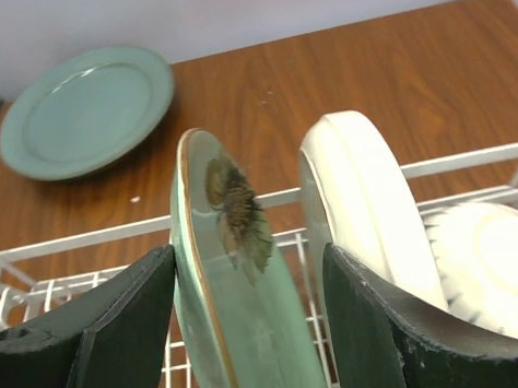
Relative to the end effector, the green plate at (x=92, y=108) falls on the left.
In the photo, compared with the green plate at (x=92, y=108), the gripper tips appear lower.
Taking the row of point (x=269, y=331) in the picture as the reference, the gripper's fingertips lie above it.
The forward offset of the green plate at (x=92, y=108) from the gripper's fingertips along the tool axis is 13 in.
